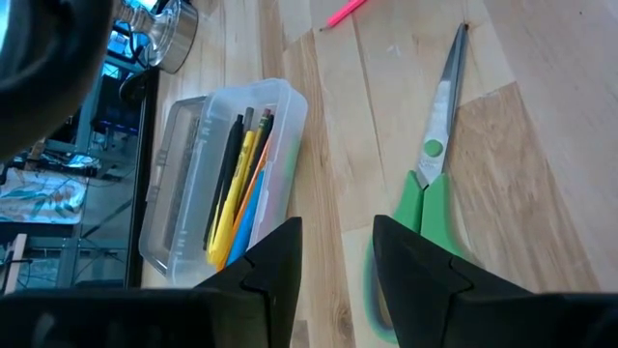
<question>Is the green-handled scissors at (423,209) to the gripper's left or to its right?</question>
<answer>Should be right.</answer>
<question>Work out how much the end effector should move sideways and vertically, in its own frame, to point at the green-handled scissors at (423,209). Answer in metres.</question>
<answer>The gripper should go 0.056 metres right and 0.026 metres down.</answer>
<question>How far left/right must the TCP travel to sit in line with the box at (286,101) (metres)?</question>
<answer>Should be 0.031 metres left.</answer>
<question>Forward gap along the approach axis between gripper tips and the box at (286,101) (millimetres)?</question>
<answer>169 millimetres along the approach axis.</answer>
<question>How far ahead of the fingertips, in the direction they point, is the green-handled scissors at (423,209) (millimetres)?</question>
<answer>About 72 millimetres, forward only.</answer>
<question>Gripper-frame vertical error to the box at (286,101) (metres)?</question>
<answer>The TCP, moving up or down in the gripper's own frame to center on the box at (286,101), needs to go 0.025 metres up.</answer>
